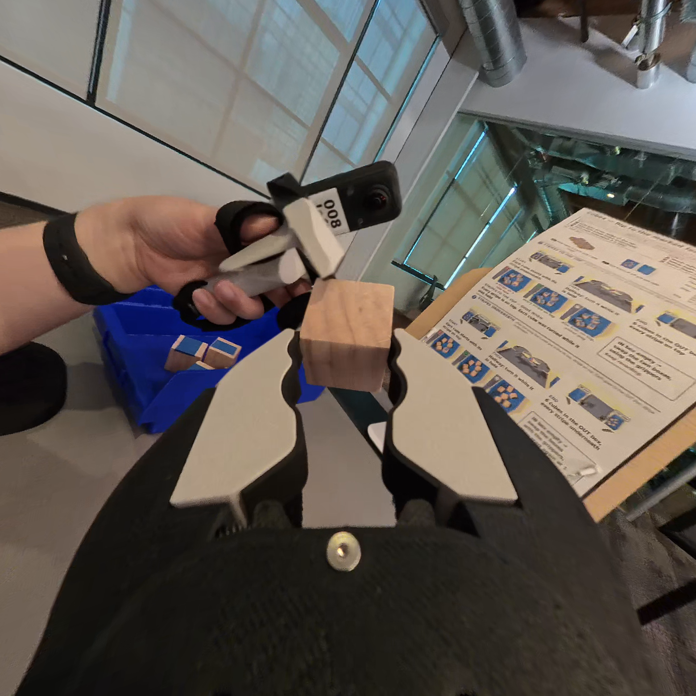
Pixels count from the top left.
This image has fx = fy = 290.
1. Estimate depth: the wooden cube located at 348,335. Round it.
12 cm
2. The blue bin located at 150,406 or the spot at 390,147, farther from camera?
the spot at 390,147
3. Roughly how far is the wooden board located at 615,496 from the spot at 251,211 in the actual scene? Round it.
45 cm
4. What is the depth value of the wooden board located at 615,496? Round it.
32 cm
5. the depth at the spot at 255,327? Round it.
58 cm
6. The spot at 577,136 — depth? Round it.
238 cm
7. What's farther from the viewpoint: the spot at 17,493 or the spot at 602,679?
the spot at 17,493
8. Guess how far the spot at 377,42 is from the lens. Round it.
255 cm
